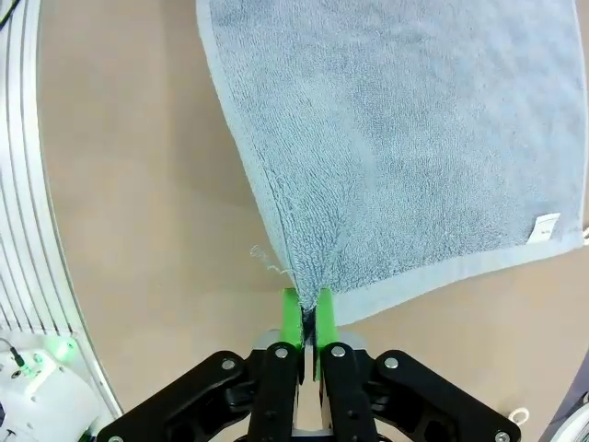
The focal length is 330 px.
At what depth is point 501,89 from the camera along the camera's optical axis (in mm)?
208

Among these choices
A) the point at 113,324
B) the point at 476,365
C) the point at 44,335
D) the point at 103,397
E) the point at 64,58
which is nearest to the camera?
the point at 64,58

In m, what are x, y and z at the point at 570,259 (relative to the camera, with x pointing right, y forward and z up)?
(0.285, 0.263, -0.034)

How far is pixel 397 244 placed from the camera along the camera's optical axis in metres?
0.221

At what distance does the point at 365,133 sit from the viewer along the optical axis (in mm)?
204

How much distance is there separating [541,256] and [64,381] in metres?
0.629

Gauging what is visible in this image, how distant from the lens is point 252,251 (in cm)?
23.5

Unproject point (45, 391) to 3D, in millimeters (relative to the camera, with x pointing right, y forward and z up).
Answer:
(-364, 341, -240)

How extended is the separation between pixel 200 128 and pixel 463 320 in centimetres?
26.9

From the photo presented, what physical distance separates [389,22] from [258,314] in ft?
0.757

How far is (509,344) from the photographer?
287mm

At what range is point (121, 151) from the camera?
0.677 feet

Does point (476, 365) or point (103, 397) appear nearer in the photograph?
point (476, 365)

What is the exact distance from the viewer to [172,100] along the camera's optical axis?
0.655 feet

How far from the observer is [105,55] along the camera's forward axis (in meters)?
0.185

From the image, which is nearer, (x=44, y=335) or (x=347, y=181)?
(x=347, y=181)

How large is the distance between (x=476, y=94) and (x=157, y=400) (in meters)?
0.255
